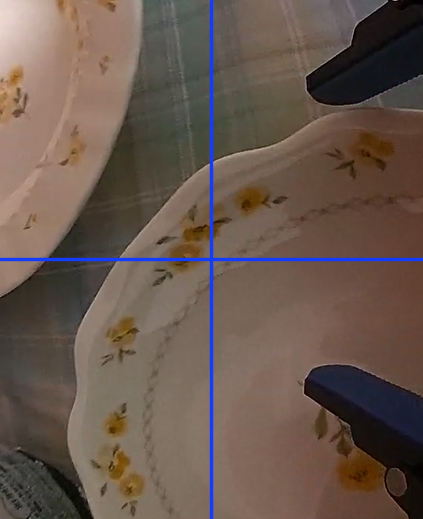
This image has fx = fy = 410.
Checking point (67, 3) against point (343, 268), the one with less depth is point (343, 268).
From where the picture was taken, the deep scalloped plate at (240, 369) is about 5.3 inches away.
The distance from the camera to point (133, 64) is 4.8 inches.
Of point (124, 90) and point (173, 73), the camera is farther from point (173, 73).
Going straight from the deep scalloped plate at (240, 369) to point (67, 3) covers 6.7 inches.
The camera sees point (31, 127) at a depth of 6.8 inches.
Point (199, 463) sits 5.5 inches from the camera.
